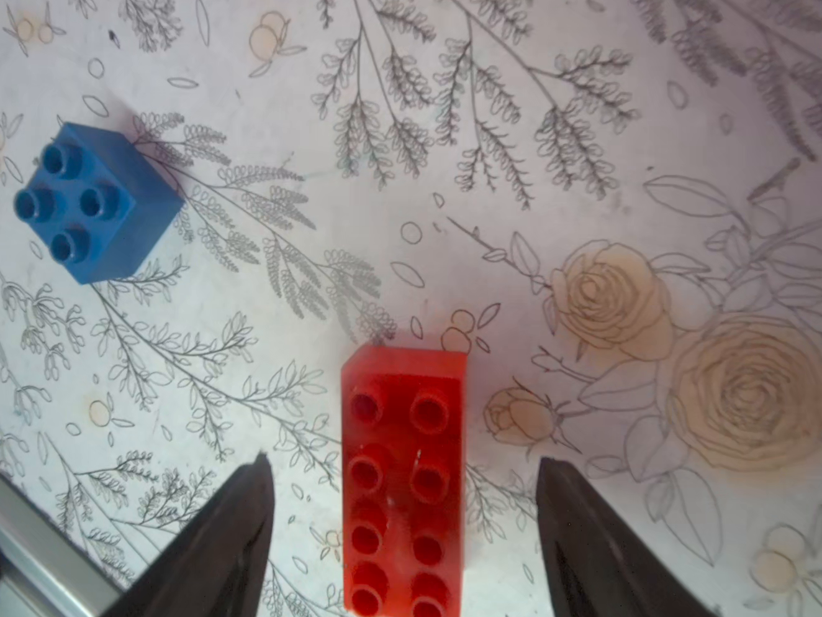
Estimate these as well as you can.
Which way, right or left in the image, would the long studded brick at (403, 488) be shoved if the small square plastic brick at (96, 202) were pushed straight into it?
Right.

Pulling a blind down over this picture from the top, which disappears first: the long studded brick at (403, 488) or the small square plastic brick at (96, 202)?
The small square plastic brick.

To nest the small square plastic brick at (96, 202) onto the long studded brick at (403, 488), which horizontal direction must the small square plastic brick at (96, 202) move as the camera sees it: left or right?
Right.

